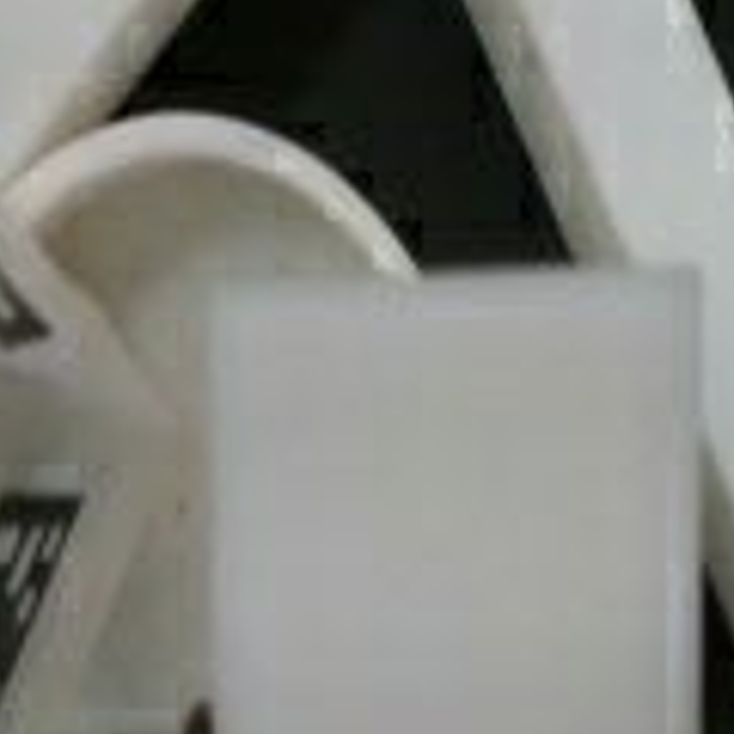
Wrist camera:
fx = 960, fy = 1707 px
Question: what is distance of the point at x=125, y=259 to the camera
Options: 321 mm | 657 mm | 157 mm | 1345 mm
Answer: 157 mm

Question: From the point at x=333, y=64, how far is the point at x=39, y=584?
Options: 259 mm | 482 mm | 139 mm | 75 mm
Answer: 75 mm

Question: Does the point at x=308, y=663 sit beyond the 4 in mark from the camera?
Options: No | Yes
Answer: No

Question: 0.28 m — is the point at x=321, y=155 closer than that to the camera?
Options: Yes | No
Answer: Yes

